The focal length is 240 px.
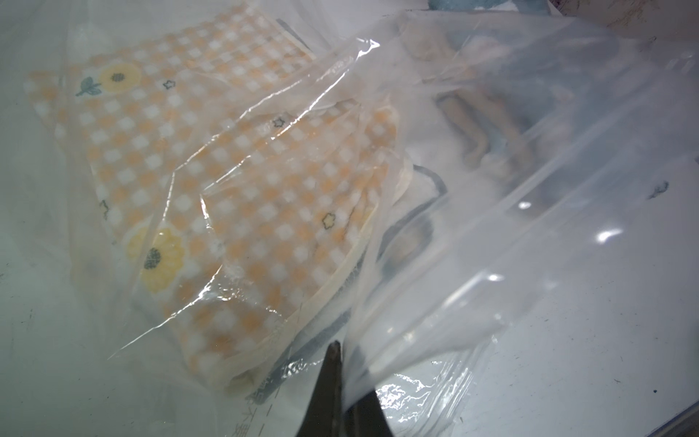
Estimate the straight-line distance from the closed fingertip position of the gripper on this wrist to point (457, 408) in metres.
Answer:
0.194

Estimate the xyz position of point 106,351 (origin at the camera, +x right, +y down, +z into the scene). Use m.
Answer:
(-0.193, 0.102, 0.196)

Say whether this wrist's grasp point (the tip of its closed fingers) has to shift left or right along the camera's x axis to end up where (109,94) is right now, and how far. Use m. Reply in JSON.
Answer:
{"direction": "left", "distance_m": 0.209}

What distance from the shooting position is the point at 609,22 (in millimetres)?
506

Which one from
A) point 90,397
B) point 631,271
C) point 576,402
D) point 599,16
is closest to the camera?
point 90,397

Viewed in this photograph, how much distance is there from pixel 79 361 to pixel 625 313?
532 millimetres

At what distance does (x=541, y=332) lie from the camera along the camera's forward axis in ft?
0.837

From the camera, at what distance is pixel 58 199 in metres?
0.202

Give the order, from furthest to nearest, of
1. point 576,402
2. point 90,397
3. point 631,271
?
point 631,271, point 576,402, point 90,397

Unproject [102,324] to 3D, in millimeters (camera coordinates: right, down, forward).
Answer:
(-201, 83, 201)

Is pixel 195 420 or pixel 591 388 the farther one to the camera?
pixel 591 388

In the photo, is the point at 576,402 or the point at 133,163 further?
the point at 576,402

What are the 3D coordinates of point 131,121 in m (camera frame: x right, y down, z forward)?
(-0.182, -0.075, 0.206)

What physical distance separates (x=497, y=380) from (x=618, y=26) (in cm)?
70.5

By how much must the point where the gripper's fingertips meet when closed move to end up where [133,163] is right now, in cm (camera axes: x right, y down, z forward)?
(-17.2, -9.1, 10.2)

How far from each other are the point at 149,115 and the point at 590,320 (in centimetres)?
47.8

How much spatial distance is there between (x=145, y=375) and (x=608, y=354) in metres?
0.441

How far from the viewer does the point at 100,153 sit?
200 mm

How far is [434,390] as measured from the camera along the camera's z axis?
0.223m

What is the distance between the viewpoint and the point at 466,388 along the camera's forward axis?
22.6cm

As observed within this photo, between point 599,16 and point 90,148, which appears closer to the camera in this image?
point 90,148

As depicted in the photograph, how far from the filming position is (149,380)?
0.194m

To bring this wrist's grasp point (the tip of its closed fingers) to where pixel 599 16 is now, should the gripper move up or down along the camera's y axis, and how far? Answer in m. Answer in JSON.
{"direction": "up", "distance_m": 0.447}

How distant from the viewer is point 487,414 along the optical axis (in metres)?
0.221

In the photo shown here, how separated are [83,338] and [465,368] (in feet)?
1.086

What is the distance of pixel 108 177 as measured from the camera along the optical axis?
0.196 m

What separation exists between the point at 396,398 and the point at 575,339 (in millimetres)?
203
